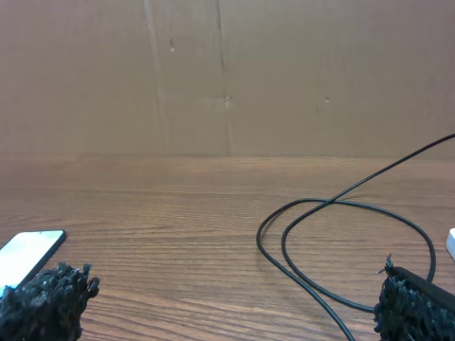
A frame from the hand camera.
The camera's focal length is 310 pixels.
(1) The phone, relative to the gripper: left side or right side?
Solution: Left.
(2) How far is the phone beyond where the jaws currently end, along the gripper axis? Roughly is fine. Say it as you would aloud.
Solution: Nine inches.
